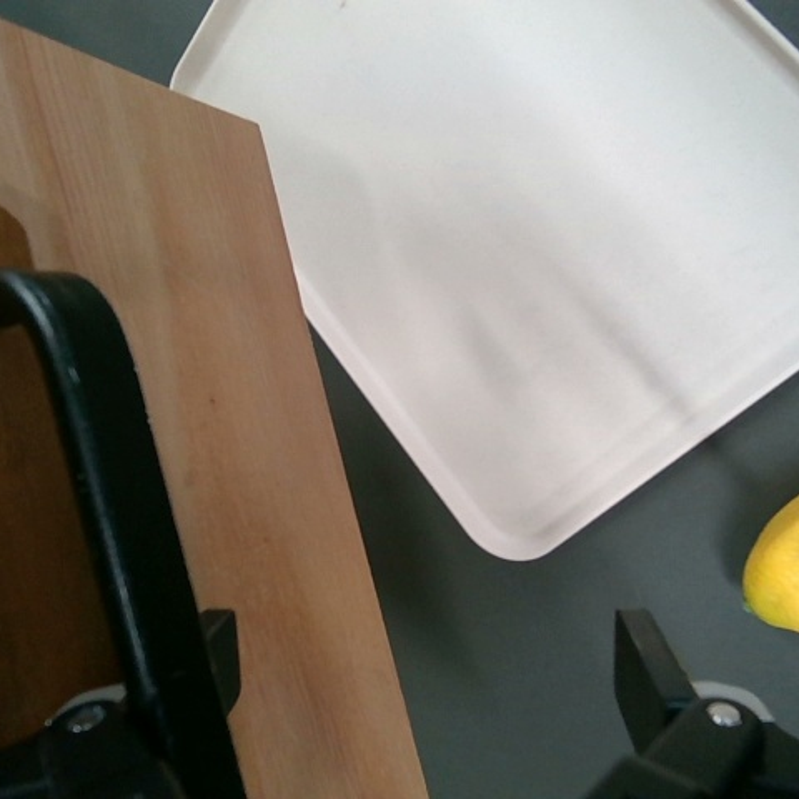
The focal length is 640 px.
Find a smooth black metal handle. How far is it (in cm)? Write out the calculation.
Position in the image: (77, 337)
Opposite edges: (1, 270), (225, 722)
Apparent span = √((225 - 1)² + (722 - 270)²) = 504 px
True span ≈ 8.9 cm
Distance from the camera = focal length × true span / apparent span = 640 × 8.9 / 504 = 11.3 cm
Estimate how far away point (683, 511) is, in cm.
32.1
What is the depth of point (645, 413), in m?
0.320
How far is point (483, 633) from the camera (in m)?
0.381
